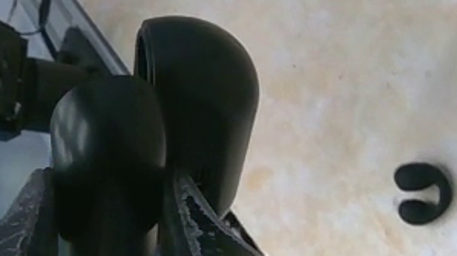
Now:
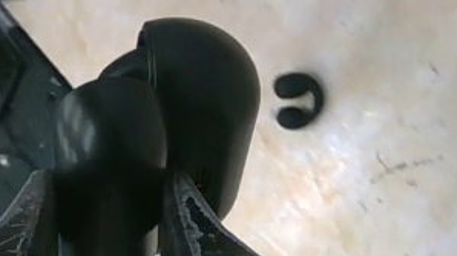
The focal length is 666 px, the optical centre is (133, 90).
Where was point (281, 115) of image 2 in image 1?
[403, 207]
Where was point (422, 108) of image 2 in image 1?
out of view
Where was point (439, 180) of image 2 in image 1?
out of view
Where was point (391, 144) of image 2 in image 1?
out of view
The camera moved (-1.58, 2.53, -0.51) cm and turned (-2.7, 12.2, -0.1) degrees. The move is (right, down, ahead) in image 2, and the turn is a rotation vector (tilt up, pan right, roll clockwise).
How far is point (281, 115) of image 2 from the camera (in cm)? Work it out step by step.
Match in image 1: (403, 207)
Lens distortion: small
With the camera's turn undone = (403, 207) rotated by (2.7, -12.2, 0.1) degrees = (247, 169)
Parallax in y = 169 - 115 = 54 px
Pixels from centre = 169 - 90 = 79 px
Depth = (focal length * move down - pixels from centre * move ahead) / parallax = (666 * 2.53 - 79 * (-0.51)) / 54 = (1684.98 - (-40.29)) / 54 = 1725.27 / 54 = 31.9 cm
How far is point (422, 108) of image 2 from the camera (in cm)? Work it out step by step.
Match in image 1: out of view, so can't triangulate
Depth: about 26.8 cm
